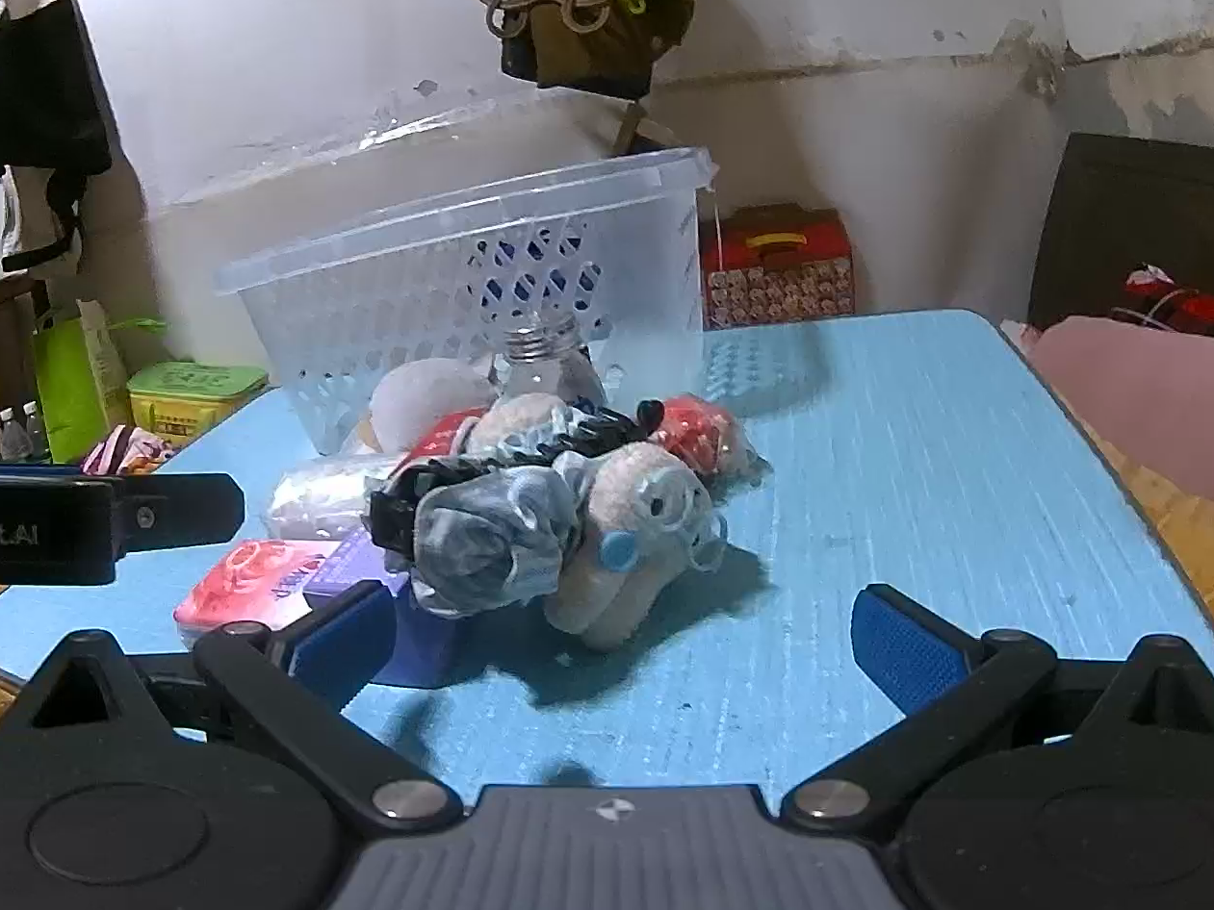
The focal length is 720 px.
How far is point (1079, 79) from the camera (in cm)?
99.2
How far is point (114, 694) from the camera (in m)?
0.06
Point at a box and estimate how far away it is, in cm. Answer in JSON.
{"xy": [776, 264], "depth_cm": 111.8}
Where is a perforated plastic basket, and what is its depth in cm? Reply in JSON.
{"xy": [433, 277], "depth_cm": 31.3}
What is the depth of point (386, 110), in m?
1.05
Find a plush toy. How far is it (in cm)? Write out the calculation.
Position in the image: (653, 524)
Edges: (630, 636), (644, 443)
Apparent size = √((644 - 630)² + (636 - 443)²) = 194 px
Physical size ≈ 5.5 cm
Distance = focal length × physical size / apparent size = 720 × 5.5 / 194 = 20.4 cm
